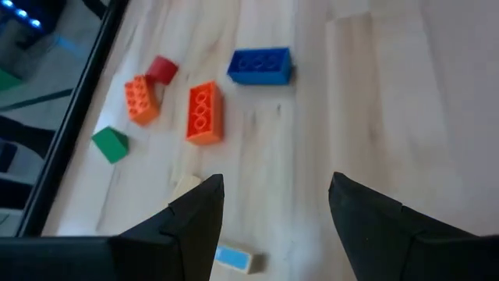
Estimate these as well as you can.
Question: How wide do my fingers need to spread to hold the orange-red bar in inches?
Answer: 1.5

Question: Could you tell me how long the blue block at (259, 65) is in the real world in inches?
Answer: 2.7

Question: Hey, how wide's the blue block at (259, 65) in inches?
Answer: 1.5

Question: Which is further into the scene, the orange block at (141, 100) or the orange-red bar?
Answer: orange block

